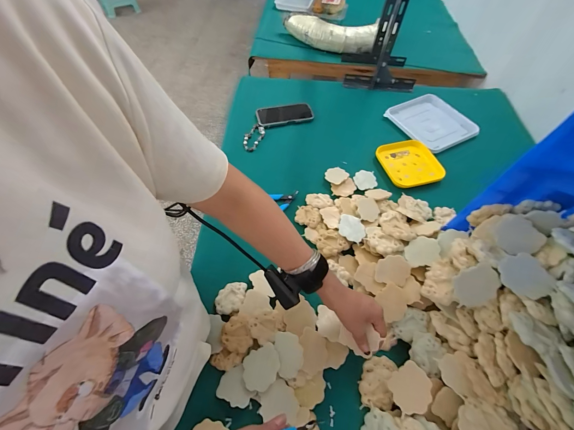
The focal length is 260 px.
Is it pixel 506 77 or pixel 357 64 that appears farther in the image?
pixel 506 77

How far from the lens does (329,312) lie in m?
0.48

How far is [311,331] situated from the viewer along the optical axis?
0.45 m

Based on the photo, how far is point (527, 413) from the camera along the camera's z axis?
1.066 ft

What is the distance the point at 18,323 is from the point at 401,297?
49.8 cm

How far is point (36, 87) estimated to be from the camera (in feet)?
0.43

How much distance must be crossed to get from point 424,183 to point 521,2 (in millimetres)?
1449

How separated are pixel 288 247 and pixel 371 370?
26.8 cm

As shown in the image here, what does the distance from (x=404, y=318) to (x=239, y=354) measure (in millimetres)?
298

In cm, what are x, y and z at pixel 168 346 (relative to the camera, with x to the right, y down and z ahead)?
(-11.8, 13.1, 25.7)

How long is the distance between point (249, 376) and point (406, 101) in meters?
0.88

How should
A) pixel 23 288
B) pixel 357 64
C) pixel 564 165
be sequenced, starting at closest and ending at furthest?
pixel 23 288 < pixel 564 165 < pixel 357 64

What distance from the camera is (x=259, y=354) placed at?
424 millimetres

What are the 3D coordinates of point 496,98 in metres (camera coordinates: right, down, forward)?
(0.684, -0.383, 0.846)

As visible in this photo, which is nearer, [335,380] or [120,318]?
[120,318]

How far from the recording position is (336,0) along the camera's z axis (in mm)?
1174

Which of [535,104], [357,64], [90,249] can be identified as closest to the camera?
[90,249]

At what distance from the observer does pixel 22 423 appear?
135 millimetres

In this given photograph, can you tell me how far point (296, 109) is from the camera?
2.659 feet

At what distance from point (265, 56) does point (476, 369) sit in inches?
45.08

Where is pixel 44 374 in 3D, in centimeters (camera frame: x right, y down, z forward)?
(-13.5, 8.9, 14.3)

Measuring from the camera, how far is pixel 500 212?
43.0 cm

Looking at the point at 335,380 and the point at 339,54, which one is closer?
the point at 335,380
